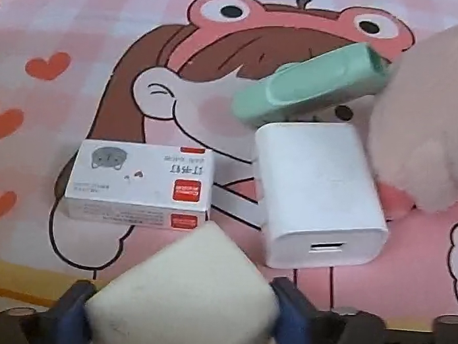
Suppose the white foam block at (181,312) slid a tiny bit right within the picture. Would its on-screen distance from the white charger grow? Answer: no
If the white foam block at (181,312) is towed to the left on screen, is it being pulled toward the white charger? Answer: no
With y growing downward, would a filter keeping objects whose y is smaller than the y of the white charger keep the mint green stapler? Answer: yes
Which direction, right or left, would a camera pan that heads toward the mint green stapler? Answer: right
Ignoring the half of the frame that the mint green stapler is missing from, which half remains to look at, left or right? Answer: right
